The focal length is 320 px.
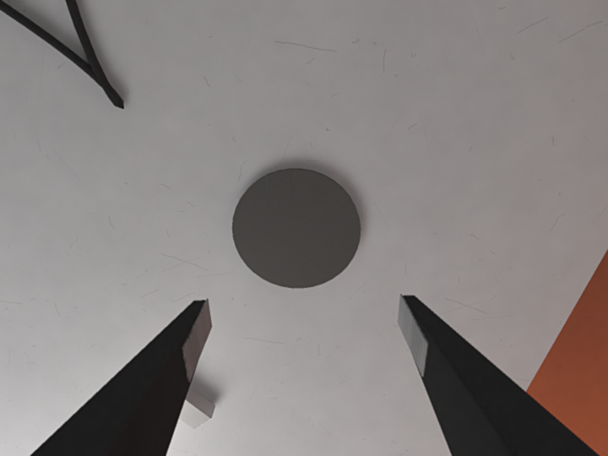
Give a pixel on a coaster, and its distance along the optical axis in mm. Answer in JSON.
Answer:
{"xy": [296, 228], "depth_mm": 249}

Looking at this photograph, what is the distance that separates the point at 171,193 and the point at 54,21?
128 millimetres

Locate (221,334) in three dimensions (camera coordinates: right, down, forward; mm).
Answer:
(-76, 99, 295)

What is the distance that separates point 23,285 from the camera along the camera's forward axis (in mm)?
282

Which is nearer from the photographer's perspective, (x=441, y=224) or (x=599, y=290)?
(x=441, y=224)

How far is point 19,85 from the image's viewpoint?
0.220 m

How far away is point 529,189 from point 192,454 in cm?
42.5

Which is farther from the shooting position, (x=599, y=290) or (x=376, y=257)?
(x=599, y=290)

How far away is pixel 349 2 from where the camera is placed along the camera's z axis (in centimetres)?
19.6

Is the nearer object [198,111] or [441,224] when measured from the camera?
[198,111]

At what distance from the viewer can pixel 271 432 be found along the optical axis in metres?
0.342

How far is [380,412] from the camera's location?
1.066 ft

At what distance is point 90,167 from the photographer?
0.788ft

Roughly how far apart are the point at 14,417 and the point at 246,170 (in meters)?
0.384

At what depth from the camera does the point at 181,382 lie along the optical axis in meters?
0.115

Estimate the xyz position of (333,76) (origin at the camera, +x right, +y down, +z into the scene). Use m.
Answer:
(0.019, -0.100, 0.212)

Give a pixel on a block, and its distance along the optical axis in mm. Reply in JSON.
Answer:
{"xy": [196, 409], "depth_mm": 312}

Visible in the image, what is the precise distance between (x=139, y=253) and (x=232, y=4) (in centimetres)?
19.7

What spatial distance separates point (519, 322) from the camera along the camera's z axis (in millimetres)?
278
